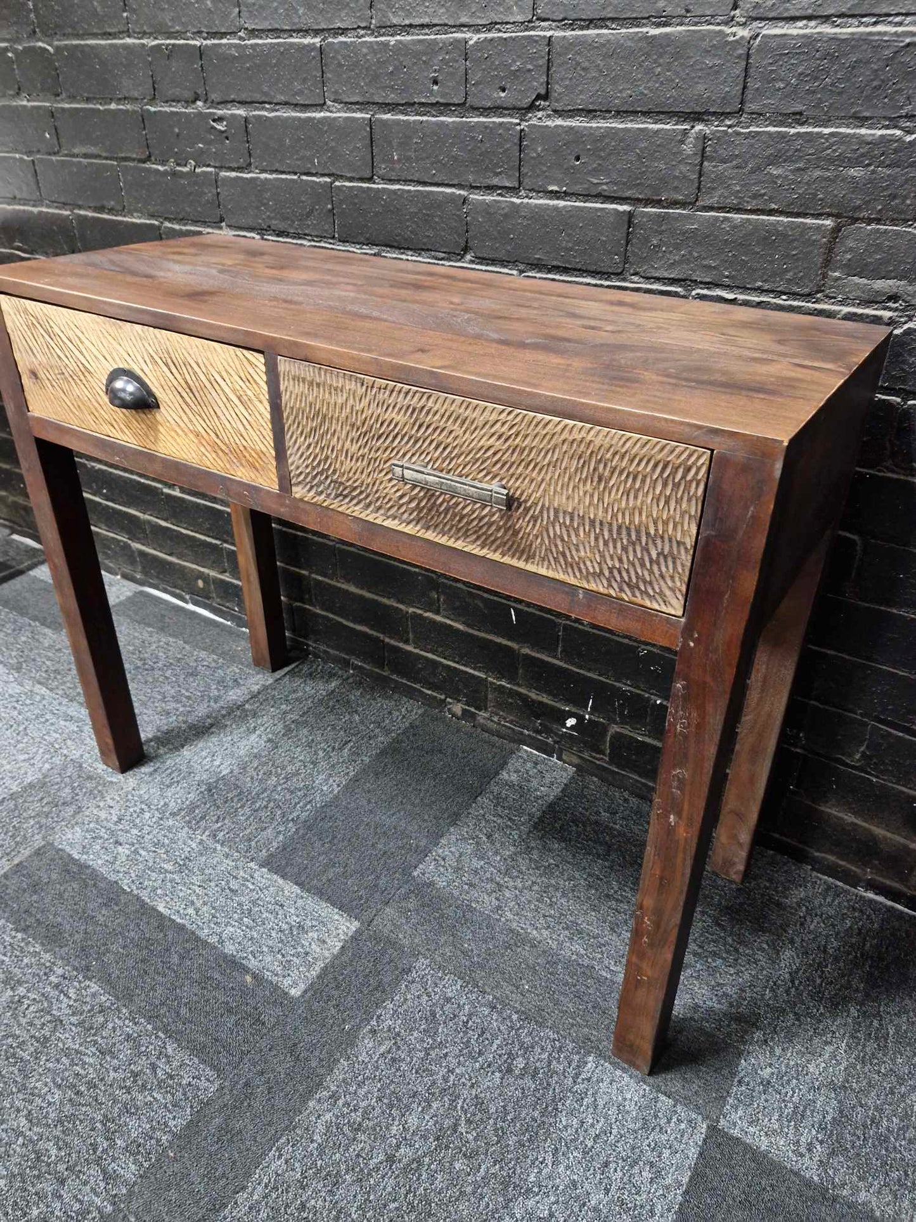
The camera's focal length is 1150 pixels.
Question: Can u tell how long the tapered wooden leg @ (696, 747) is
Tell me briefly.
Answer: Roughly 60.1 cm.

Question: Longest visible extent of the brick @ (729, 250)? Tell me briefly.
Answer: Approximately 23.2 cm.

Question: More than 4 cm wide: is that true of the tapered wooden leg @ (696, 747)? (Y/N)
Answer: Y.

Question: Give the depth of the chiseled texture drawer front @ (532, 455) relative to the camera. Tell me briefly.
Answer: That's 109.2 cm.

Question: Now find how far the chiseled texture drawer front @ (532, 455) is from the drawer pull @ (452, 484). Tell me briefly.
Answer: I get 10.0 cm.

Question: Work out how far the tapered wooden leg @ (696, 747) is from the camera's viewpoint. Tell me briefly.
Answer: 112.2 cm, roughly.

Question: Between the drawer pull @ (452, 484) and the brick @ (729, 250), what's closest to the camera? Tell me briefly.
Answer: The drawer pull is nearer.

